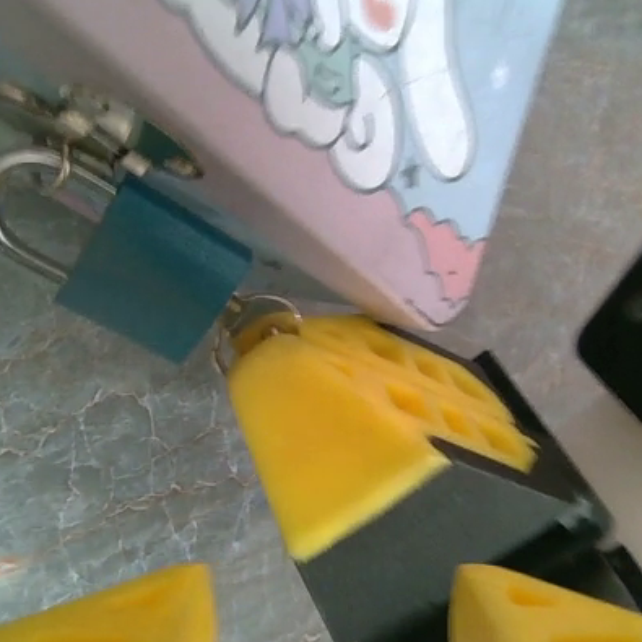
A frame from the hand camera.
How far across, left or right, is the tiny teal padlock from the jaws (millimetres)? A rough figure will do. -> left: 28 mm
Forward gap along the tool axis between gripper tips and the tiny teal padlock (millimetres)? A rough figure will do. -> 29 mm
